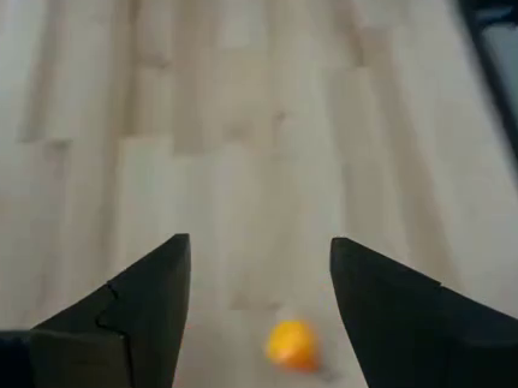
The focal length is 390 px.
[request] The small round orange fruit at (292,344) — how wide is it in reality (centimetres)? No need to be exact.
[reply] 3 cm
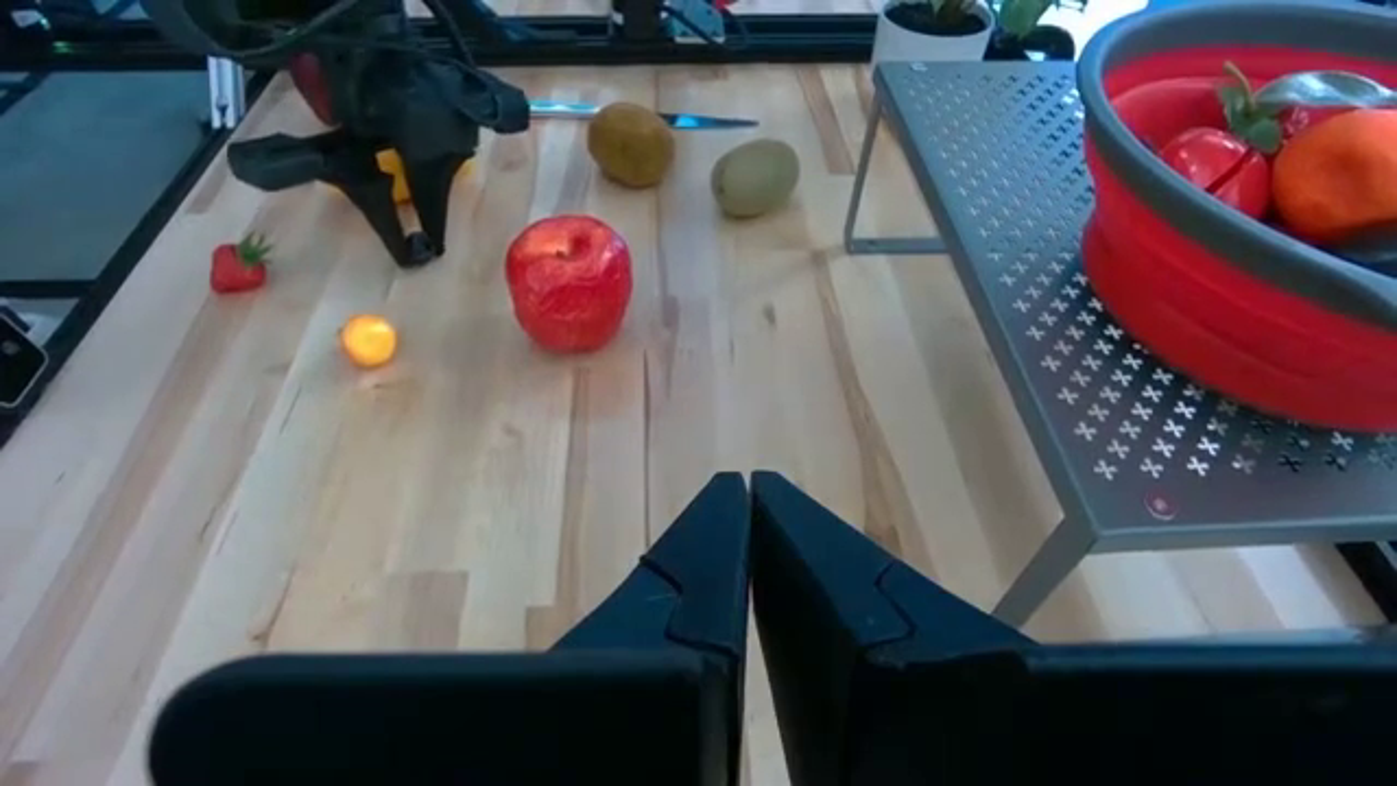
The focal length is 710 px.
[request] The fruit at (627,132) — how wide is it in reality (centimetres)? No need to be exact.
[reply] 7 cm
